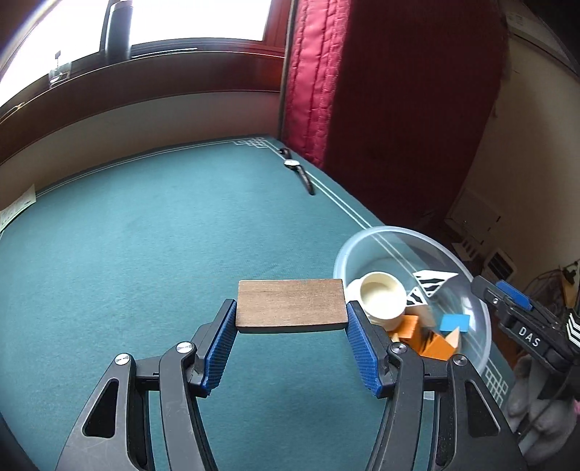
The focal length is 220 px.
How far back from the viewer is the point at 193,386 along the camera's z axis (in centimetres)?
6.0

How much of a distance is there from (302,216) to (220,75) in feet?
1.412

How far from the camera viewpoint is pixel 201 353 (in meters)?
0.072

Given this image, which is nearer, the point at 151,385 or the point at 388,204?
the point at 151,385

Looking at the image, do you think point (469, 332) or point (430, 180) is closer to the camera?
point (469, 332)

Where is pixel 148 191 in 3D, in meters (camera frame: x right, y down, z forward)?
(-0.232, -0.088, 0.305)

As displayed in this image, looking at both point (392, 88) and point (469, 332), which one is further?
point (392, 88)

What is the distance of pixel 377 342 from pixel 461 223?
2.157 m

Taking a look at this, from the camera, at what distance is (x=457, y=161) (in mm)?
987

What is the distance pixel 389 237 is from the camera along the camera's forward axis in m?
0.284

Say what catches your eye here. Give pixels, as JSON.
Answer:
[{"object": "paper", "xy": [18, 208]}]

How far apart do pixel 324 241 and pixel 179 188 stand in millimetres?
243

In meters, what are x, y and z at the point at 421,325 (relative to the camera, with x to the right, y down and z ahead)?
(0.136, 0.084, 0.193)

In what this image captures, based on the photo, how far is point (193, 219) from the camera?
27.6 cm

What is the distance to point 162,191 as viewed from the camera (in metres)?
0.310

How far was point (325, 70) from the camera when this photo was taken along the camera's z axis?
33.5cm

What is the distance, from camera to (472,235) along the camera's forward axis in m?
1.516

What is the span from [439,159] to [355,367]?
98.6cm
